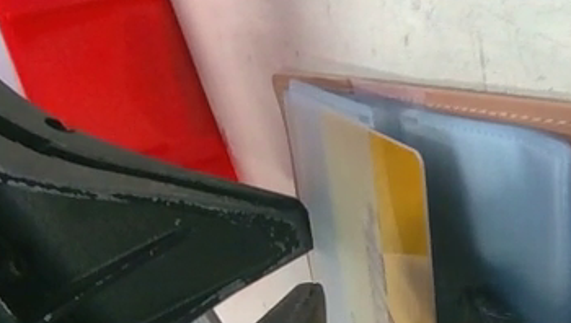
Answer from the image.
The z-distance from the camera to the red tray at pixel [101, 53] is 0.359 meters.
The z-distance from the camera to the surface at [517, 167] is 0.114 meters.
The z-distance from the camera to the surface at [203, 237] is 0.211 meters.
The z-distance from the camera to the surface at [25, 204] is 0.205 meters.
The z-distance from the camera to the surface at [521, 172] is 0.114 meters.
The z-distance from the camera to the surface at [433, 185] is 0.144 meters.
